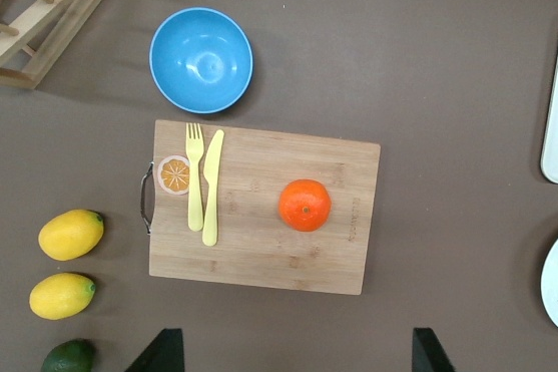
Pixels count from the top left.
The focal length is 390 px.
Question: Determine whether the orange at (306, 203) is narrower than 5.6 centimeters.
Answer: Nope.

Question: What depth does the camera see the orange at (306, 203) at? A rough figure will do.
Answer: The estimated depth of the orange at (306, 203) from the camera is 53 centimeters.

